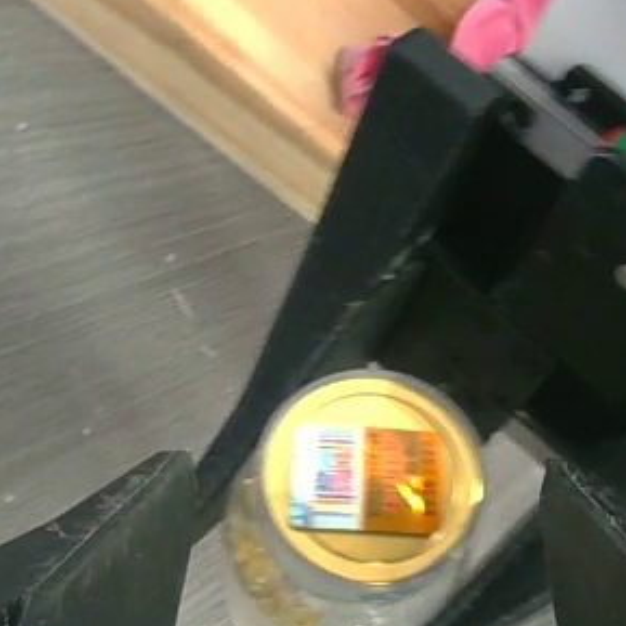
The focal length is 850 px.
The lid near (369, 460) width?
=> 3.8 cm
depth check: the lid near (369, 460) vs the wooden tray, which is farther
=> the wooden tray
